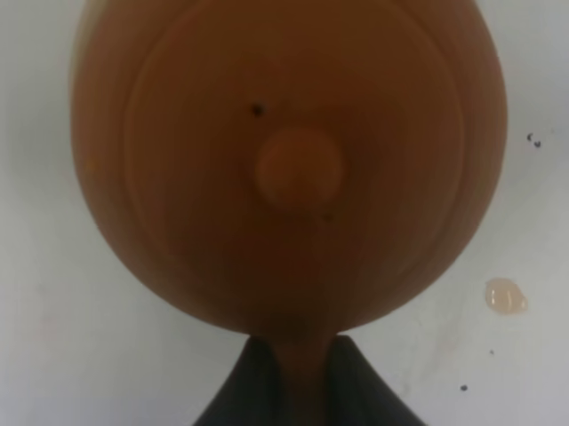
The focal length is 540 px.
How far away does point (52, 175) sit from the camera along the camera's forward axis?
0.586ft

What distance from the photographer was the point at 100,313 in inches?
7.67

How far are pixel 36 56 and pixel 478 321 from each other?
0.170 meters

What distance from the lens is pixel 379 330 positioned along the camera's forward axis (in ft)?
0.641

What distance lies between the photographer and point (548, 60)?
16.3 cm

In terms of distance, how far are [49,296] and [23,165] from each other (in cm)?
4.8

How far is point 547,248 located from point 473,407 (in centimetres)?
6.7

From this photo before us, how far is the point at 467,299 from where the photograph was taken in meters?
0.190

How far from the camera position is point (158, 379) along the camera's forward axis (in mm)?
203

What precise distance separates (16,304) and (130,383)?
0.050 meters

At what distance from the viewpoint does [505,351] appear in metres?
0.195

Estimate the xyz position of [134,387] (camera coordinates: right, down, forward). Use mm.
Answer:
(-56, 66, 204)

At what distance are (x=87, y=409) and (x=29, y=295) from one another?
0.050 m

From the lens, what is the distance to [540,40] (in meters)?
0.161

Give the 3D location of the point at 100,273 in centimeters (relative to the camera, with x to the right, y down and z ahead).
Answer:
(-6.4, 2.2, 18.9)

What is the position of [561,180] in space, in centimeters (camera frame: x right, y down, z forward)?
(8.9, -1.0, 17.5)

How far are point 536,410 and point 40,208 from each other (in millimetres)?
192

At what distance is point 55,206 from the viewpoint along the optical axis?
182 millimetres
